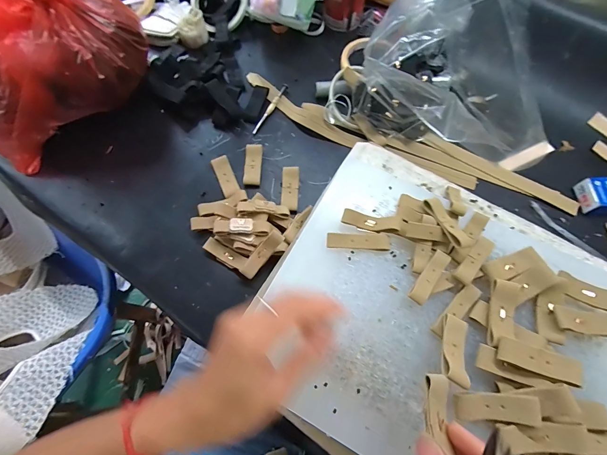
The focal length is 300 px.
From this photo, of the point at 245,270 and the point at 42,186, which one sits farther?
the point at 42,186

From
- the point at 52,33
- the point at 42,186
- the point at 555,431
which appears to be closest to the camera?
the point at 555,431

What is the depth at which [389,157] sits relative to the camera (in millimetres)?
375

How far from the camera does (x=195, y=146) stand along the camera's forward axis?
1.337 ft

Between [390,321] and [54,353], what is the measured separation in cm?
41.4

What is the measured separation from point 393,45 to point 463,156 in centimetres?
17.0

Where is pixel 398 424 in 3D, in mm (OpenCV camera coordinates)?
(80, 165, 247)

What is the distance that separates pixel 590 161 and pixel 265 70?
1.575 feet

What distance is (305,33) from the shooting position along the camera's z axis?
19.15 inches

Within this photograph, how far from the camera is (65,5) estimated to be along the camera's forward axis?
329 mm

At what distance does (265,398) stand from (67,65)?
41.0cm

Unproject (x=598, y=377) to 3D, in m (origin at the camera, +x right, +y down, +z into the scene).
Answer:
(0.263, 0.134, 0.264)

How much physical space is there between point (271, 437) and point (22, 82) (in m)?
0.49

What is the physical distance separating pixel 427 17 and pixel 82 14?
15.59 inches

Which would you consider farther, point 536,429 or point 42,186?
point 42,186

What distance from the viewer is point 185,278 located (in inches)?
13.20

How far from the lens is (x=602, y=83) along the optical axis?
417 millimetres

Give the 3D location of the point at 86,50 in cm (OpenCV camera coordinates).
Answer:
(-24.1, -19.6, 33.8)

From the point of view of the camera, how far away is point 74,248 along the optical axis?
502 mm

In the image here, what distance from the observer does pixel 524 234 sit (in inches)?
13.19

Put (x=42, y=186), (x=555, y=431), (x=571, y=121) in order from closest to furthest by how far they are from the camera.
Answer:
1. (x=555, y=431)
2. (x=42, y=186)
3. (x=571, y=121)

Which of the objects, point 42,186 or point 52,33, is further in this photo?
point 42,186

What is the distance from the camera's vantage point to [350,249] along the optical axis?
0.30 m
